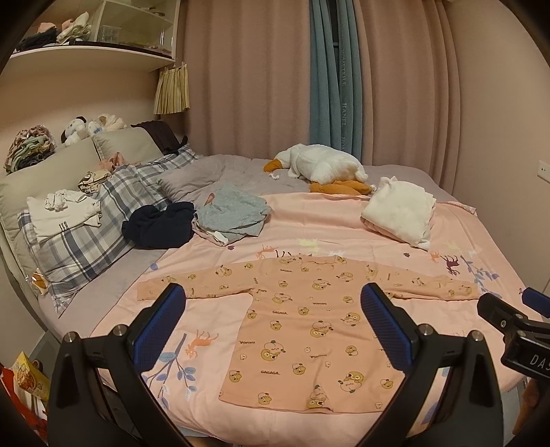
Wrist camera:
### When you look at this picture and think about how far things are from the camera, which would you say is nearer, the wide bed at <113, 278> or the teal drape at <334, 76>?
The wide bed.

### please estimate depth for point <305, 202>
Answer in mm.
855 millimeters.

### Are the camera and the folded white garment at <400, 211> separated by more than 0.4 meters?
Yes.

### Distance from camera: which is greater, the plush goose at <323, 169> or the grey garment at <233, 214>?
The plush goose.

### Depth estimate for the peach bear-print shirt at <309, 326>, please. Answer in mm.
419 millimeters.

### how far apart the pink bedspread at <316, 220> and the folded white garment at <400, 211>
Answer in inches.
13 inches.

